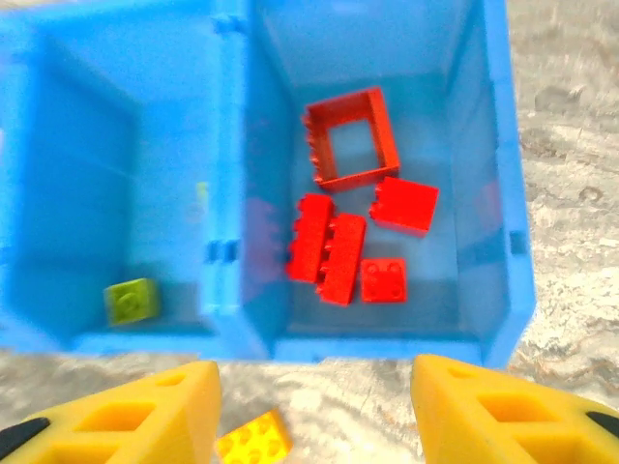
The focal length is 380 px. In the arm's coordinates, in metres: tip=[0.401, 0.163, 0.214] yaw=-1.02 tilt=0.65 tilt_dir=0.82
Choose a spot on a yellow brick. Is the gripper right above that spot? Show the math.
Yellow brick: pixel (252, 440)
Where the gripper would land: (366, 327)
Offset right in the image ≈ -0.084 m
Offset up in the image ≈ -0.080 m
Image right, in the arm's axes = (cos(yaw), sin(yaw)) = (cos(-1.02), sin(-1.02)) = (0.523, -0.852)
Image up, in the arm's axes = (-sin(yaw), cos(yaw)) = (0.852, 0.523)
Move = offset right × image right + offset up × image up = -0.084 × (0.523, -0.852) + (-0.080) × (0.852, 0.523) = (-0.112, 0.030) m
New position = tip + move = (0.401, 0.163) + (-0.112, 0.030) = (0.289, 0.193) m
Length of the move = √((-0.112)² + 0.030²) = 0.116 m
Lined up (within 0.02 m)? 0.116 ≥ 0.02, so no
